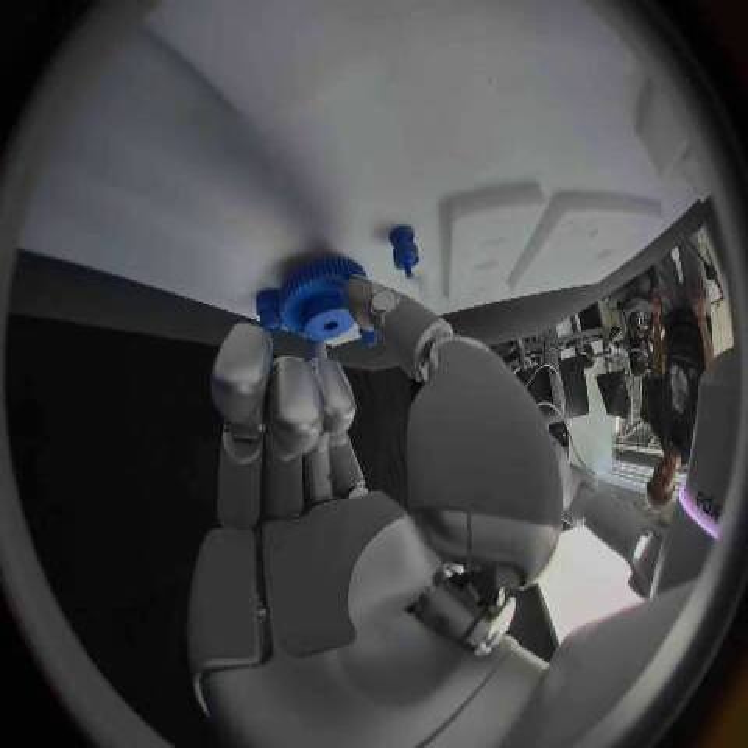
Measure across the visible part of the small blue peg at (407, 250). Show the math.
Physical size ~ 1.5 cm
Opposite edges: (391, 254), (419, 248)
Size in pixels = sqrt((419 - 391)**2 + (254 - 248)**2) = 29 px
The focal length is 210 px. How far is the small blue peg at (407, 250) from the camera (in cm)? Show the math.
Distance = focal length * physical size / size in pixels = 210 * 1.5 / 29 = 10.9 cm
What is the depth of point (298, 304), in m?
0.125
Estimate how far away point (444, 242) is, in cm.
11.5
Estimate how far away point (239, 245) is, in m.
0.088
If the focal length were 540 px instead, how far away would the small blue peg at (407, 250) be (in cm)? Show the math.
Distance = focal length * physical size / size in pixels = 540 * 1.5 / 29 = 27.9 cm
